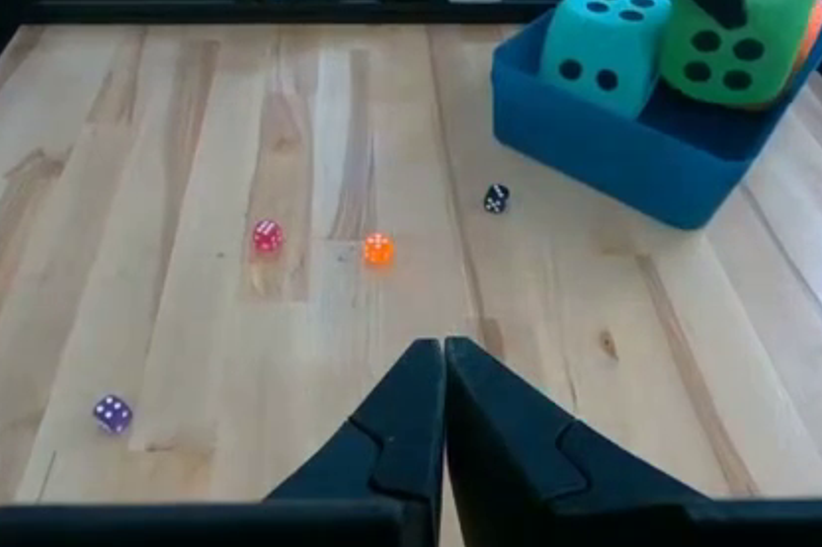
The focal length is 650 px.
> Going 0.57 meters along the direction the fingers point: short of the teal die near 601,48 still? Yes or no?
no
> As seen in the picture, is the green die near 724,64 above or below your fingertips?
above
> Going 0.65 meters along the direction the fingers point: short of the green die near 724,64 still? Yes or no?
no
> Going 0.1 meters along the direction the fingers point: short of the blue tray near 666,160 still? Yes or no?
yes
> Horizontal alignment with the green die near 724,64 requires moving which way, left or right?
right
